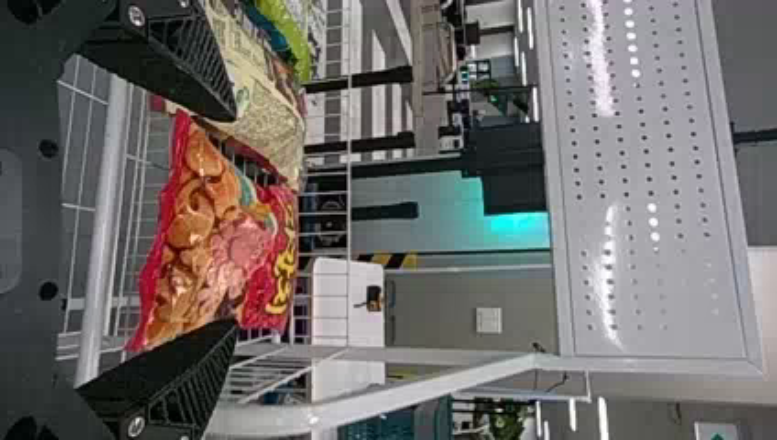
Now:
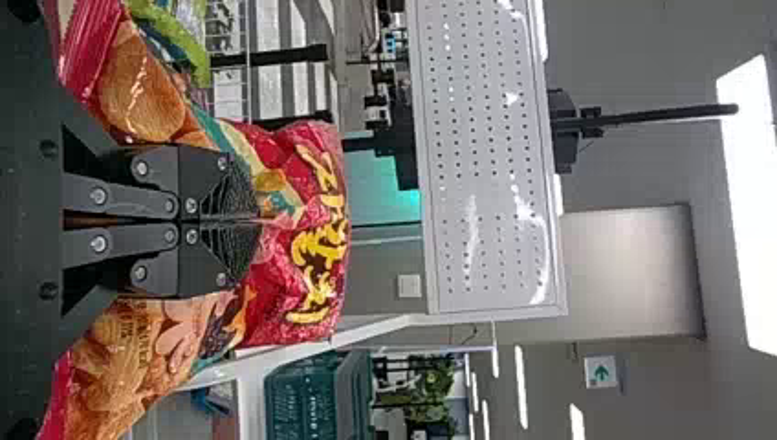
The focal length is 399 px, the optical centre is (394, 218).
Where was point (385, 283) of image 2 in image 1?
[466, 316]
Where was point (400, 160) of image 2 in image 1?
[487, 182]
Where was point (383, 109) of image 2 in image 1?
[457, 138]
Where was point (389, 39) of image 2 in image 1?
[464, 71]
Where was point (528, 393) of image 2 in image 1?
out of view
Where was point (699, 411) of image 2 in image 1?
out of view
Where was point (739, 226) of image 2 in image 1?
out of view
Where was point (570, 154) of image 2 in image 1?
hidden
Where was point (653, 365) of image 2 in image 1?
out of view
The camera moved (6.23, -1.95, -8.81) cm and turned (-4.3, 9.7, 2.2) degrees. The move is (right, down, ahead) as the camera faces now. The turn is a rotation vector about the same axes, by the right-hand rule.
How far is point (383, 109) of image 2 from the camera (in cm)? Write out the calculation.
Match in image 1: (457, 138)
Lens distortion: small
With the camera's turn undone = (457, 138) rotated by (4.3, -9.7, -2.2) degrees = (386, 106)
Shift in x = 386 − 383 = 3 px, too small to triangulate
Depth ≈ 904.7 cm
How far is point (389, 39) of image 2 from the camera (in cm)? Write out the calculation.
Match in image 1: (464, 71)
Lens distortion: small
With the camera's turn undone = (464, 71) rotated by (4.3, -9.7, -2.2) degrees = (390, 37)
Shift in y = 37 − 39 = -2 px, too small to triangulate
Depth ≈ 868.1 cm
